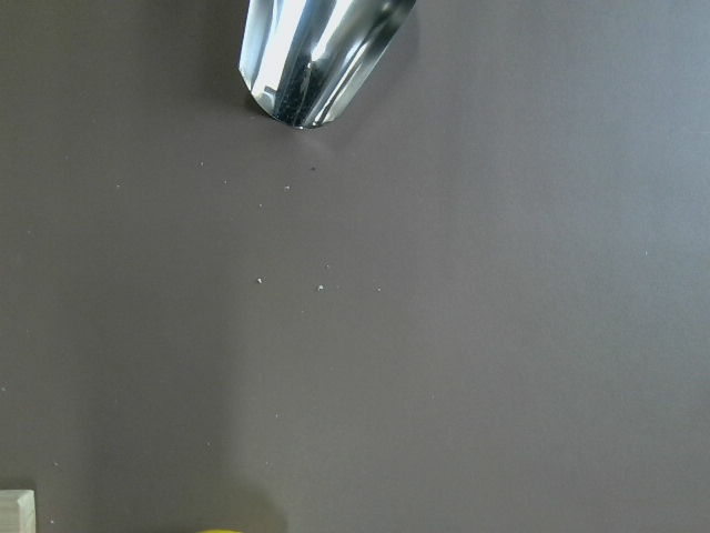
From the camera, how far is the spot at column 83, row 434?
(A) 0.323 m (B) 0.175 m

A

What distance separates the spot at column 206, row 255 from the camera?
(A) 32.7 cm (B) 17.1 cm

A

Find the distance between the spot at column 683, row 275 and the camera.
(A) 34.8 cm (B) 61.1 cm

A

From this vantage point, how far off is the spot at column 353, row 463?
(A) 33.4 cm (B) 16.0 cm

A

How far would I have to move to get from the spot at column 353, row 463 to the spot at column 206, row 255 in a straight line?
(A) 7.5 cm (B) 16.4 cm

B

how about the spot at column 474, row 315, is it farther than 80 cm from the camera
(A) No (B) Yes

A

